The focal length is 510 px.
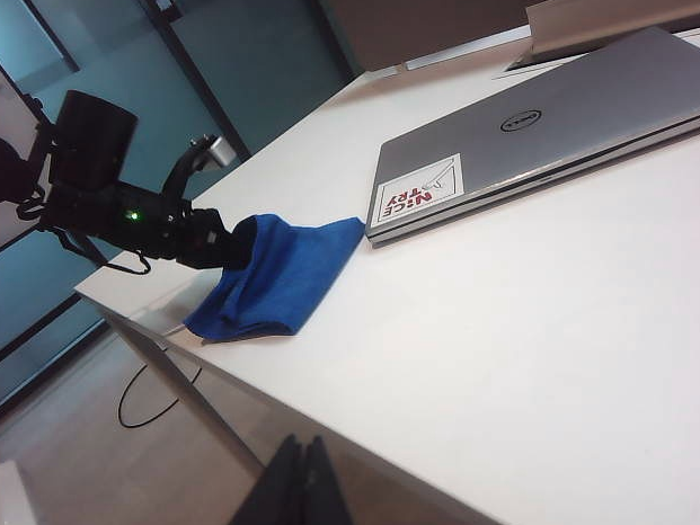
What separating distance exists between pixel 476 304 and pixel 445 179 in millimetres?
170

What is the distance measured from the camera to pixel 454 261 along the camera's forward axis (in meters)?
0.400

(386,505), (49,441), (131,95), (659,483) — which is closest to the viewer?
(659,483)

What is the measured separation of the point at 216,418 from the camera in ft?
3.594

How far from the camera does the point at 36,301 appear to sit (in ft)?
8.392

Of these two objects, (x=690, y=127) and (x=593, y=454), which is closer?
(x=593, y=454)

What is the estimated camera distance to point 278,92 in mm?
3252

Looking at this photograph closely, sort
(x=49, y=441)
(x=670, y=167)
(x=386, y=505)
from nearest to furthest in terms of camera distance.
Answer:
(x=670, y=167), (x=386, y=505), (x=49, y=441)

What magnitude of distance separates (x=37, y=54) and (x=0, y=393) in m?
1.621

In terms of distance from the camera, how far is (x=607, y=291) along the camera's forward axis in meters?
0.302

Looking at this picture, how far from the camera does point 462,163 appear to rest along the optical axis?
489 mm

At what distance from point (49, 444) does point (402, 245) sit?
84.02 inches

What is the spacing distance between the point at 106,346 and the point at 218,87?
1.554m

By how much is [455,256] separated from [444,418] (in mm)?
156

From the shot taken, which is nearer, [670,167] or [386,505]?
[670,167]

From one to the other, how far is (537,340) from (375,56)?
2.860 ft

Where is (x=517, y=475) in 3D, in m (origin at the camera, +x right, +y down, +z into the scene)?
(0.077, 0.098, 0.237)

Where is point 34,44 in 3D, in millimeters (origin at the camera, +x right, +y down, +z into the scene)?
(-1462, -1011, 2380)

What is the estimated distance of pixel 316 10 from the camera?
3.373m

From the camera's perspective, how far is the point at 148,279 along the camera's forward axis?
725mm

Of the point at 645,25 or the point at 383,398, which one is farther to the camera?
the point at 645,25

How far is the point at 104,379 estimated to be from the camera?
228.0cm

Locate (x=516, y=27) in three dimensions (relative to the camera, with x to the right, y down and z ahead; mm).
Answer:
(260, -367, 799)
